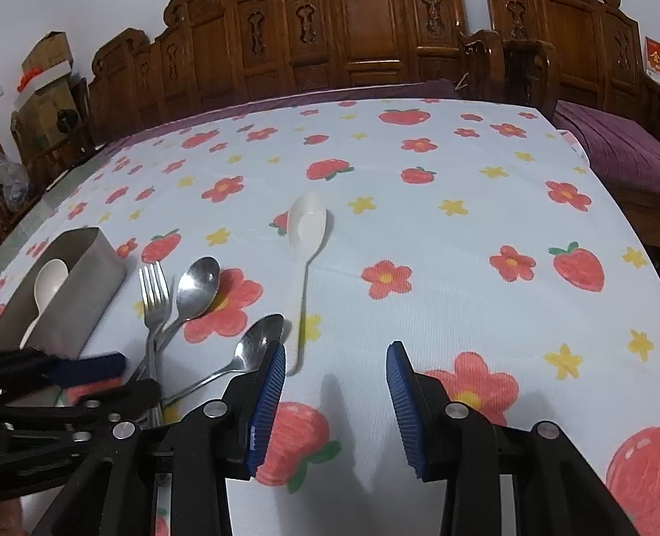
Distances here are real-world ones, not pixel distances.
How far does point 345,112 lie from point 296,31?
856mm

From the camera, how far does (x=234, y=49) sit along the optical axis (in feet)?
3.51

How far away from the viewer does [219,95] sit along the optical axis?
1199mm

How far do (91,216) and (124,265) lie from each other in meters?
0.25

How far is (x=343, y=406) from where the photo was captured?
15.4 centimetres

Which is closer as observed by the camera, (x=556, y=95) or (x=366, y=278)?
(x=366, y=278)

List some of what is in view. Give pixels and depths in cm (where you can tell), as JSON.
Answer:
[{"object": "white spoon", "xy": [307, 230], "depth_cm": 25.9}, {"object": "purple cushion", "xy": [633, 154]}, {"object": "small steel spoon", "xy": [261, 337]}]

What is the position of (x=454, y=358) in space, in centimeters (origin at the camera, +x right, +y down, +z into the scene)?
(7.0, 5.1, 16.1)

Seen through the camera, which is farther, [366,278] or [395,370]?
[366,278]

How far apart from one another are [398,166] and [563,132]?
489 mm

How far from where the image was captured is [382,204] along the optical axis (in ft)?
0.90

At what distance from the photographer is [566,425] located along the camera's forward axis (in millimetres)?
116

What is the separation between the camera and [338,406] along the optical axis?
155 mm

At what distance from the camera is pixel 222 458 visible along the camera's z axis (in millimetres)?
63

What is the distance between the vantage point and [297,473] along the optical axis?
0.13 m

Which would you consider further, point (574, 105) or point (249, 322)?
point (574, 105)

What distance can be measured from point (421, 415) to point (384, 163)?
0.30 meters

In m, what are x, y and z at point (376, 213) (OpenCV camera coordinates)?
(0.040, -0.047, 0.266)
